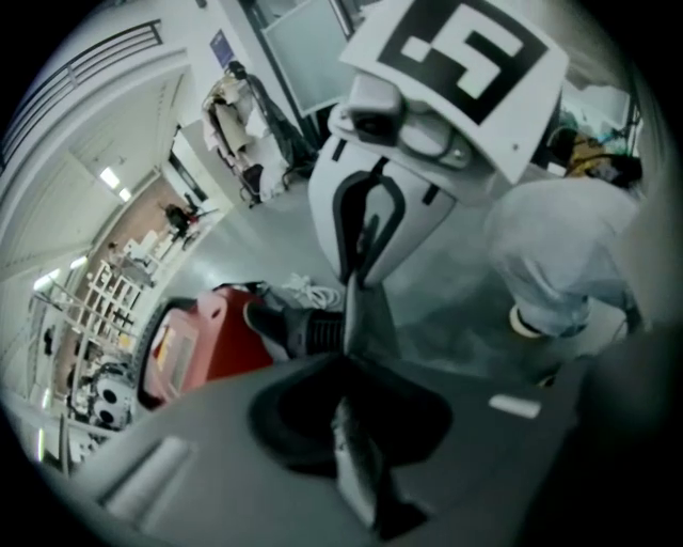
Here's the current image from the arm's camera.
Question: Next: point (439, 268) or point (311, 276), which is closer to the camera?
Answer: point (439, 268)

Question: What depth does the camera see point (289, 172) at? (in meters) Digits only.
Answer: 1.486

Question: Point (439, 268) to point (311, 276), how far? (in meters) Digits only.
Answer: 0.535

Question: Work out how far point (270, 250) is from the camera's viewpoint. (in meters) Digits only.
Answer: 0.973

Question: Quick check: how far is point (331, 277) from point (441, 157)? (in meters) Digits only.
Answer: 0.628

Question: what's the real distance point (270, 250) to point (410, 159)
(in meters) Digits only.
Answer: 1.035

Question: Pick the farther one: point (441, 157) or point (331, 277).
Answer: point (331, 277)

Question: Need depth of point (410, 159) from the camera. (in meters) Digits only.
Answer: 0.073

